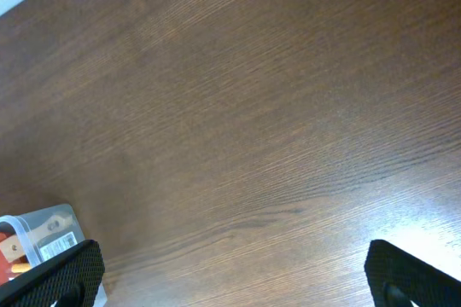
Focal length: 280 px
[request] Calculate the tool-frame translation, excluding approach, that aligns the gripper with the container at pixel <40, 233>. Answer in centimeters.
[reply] left 23.3 centimetres / down 15.7 centimetres
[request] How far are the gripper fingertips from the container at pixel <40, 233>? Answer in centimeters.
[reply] 33.9 centimetres
